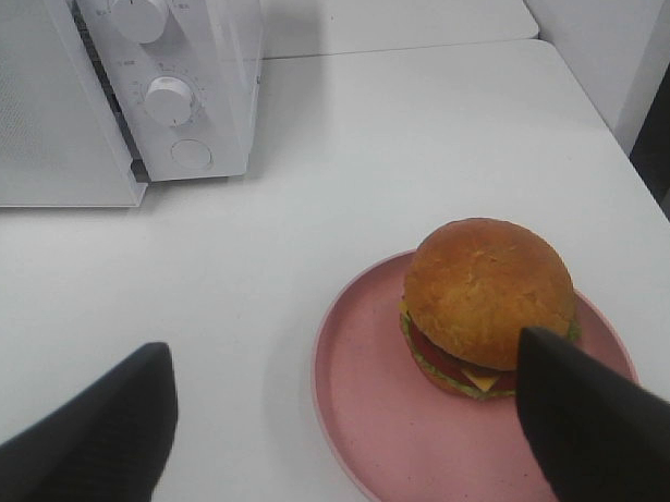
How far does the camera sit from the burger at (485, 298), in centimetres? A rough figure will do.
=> 31
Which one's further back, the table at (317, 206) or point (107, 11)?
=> table at (317, 206)
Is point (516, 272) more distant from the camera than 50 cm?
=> Nope.
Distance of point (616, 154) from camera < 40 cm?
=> Nope.
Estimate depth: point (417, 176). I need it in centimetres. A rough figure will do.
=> 52
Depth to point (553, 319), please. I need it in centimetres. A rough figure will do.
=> 31
